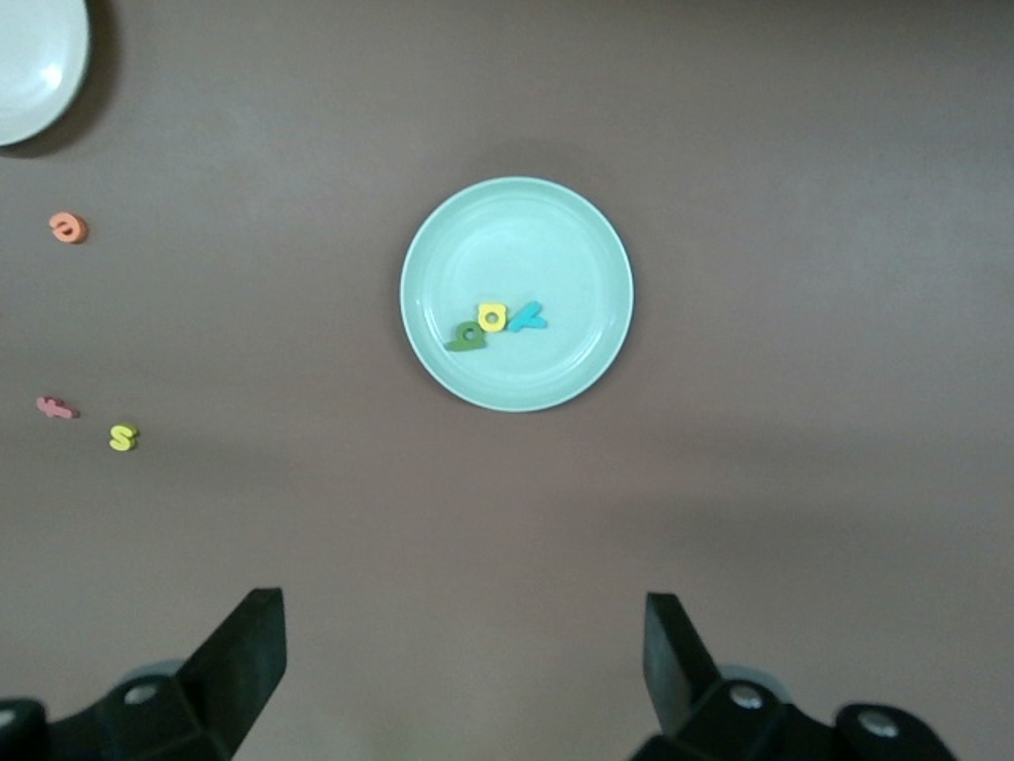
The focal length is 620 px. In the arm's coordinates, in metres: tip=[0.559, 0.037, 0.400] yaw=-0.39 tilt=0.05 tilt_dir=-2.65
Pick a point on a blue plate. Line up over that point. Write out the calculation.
Blue plate: at (515, 241)
Going straight down, the gripper lands at: (508, 382)
Error right in the image: about 0.009 m
Error up in the image: about 0.124 m
Image right, in the arm's axes = (cos(yaw), sin(yaw)) = (cos(-0.39), sin(-0.39)) = (0.925, -0.380)
Image up, in the arm's axes = (-sin(yaw), cos(yaw)) = (0.380, 0.925)
Move = error right * image right + error up * image up = 0.009 * (0.925, -0.380) + 0.124 * (0.380, 0.925) = (0.055, 0.111) m
New position = tip + move = (0.559, 0.037) + (0.055, 0.111) = (0.614, 0.148) m
Distance to move = sqrt(0.055^2 + 0.111^2) = 0.124 m
Lined up before moving (within 0.02 m)? 0.124 >= 0.02, so no
